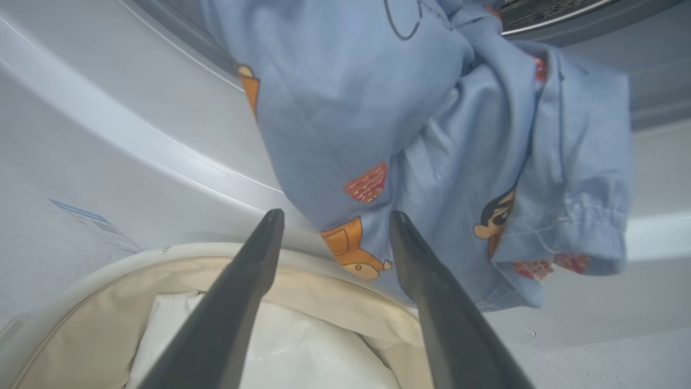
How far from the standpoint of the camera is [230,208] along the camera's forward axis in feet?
0.632

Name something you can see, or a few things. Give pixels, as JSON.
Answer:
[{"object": "clothes", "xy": [431, 134]}]
